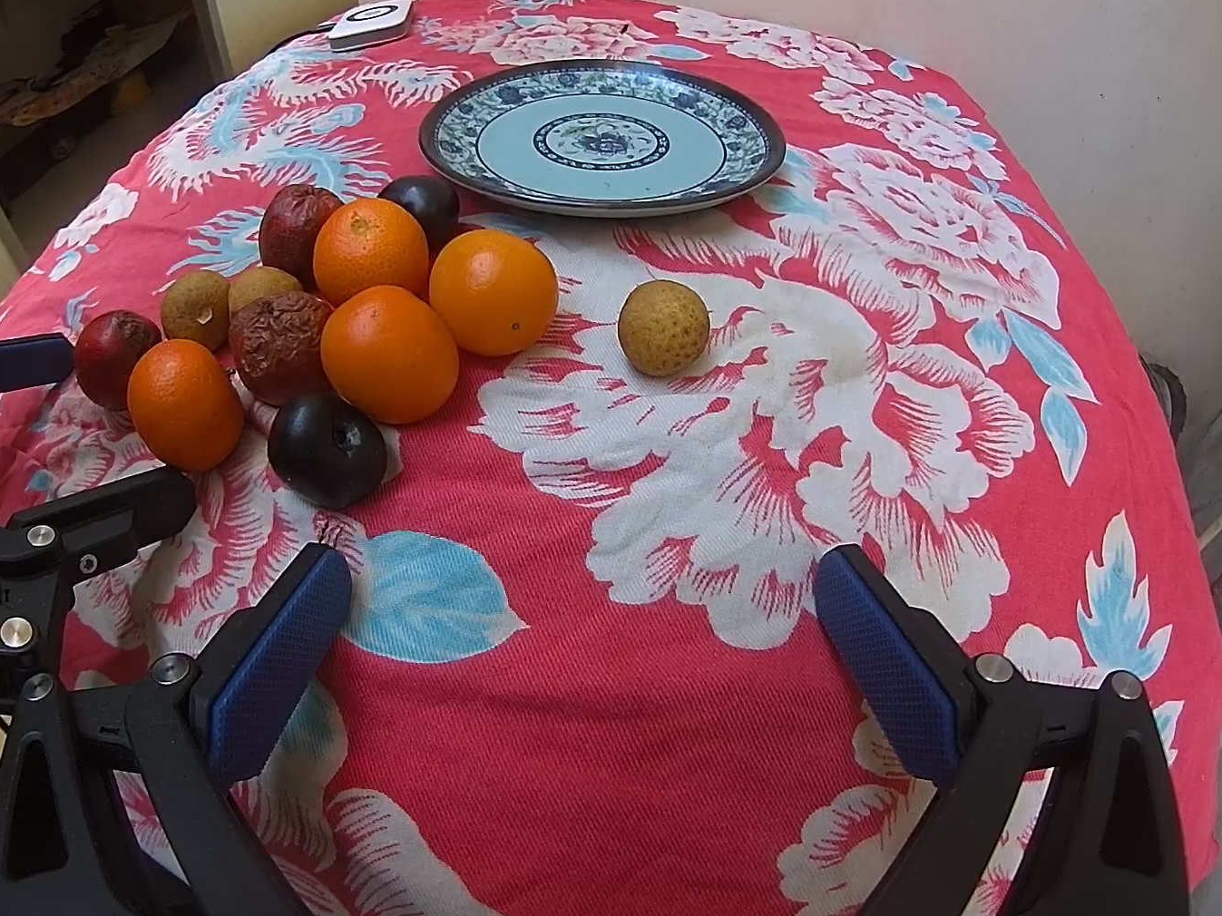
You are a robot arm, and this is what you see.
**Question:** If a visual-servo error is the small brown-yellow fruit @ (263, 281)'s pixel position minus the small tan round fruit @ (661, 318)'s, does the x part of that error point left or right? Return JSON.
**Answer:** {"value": "left"}

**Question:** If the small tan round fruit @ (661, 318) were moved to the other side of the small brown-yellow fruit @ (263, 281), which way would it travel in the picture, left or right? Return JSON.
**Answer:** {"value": "left"}

